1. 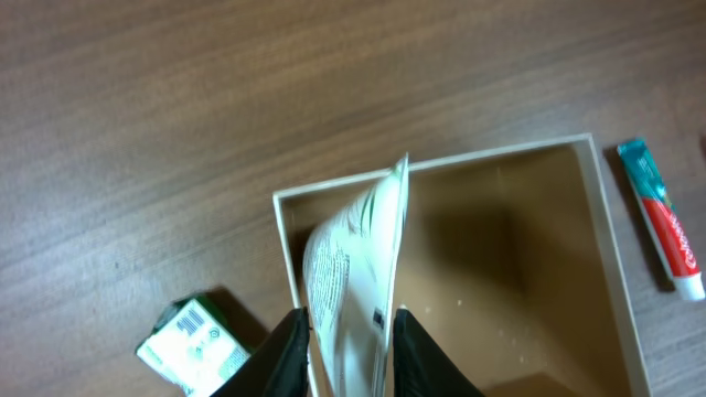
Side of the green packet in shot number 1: left.
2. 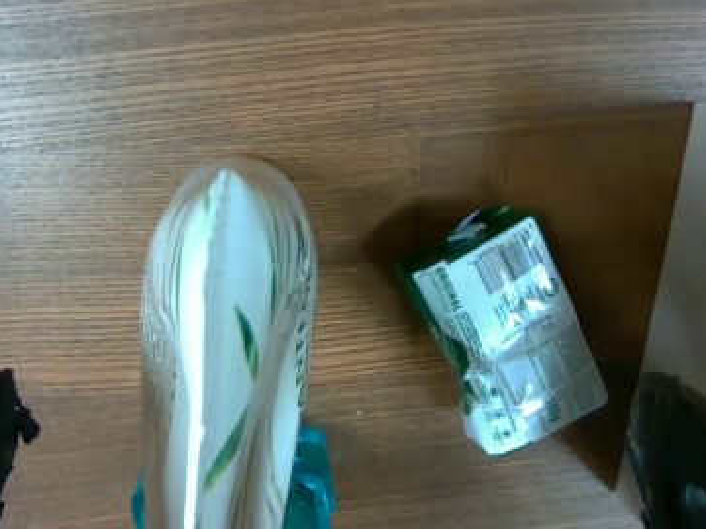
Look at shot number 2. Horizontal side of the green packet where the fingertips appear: left
